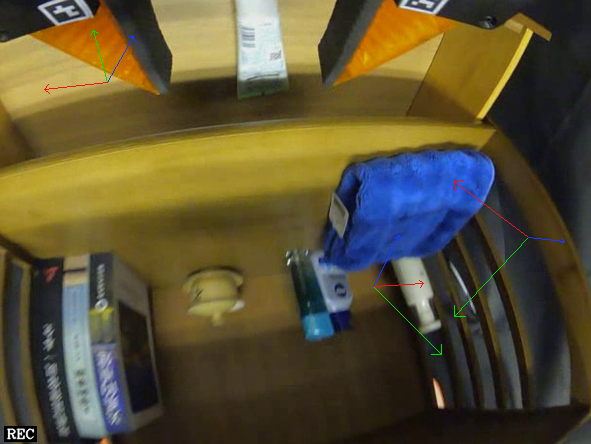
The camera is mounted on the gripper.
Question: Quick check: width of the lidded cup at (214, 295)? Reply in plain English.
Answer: About 7.1 centimetres, judging by the image.

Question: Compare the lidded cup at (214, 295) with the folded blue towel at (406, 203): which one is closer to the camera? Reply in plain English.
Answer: The folded blue towel, I think.

